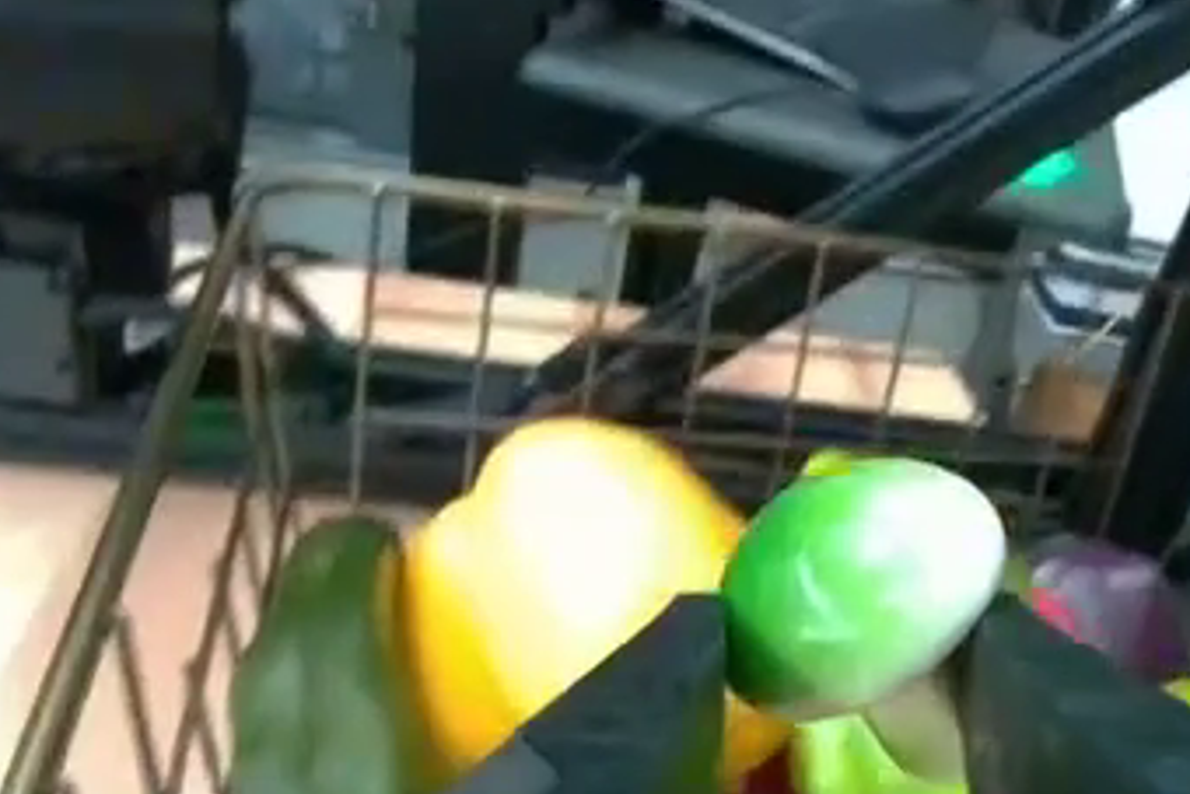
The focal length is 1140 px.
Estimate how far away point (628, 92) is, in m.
0.664
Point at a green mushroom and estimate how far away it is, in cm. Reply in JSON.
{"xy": [873, 550], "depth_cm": 10.6}
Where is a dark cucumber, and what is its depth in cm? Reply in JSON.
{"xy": [330, 743], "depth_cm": 17.5}
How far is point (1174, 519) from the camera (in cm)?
40.3
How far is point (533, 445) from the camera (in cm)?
23.5
